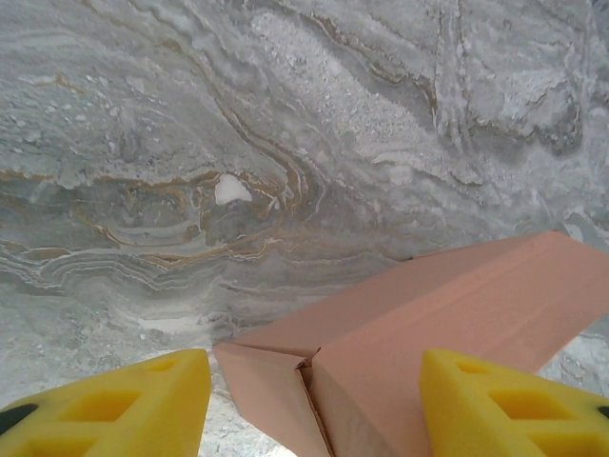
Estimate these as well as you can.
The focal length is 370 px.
versus the white fleck at 231,189, the box at 324,378 in camera depth: closer
Which way the white fleck at 231,189 moves to reach the box at 324,378, left or right in the image: right.
the on-screen vertical direction for getting the box at 324,378 to the white fleck at 231,189 is up
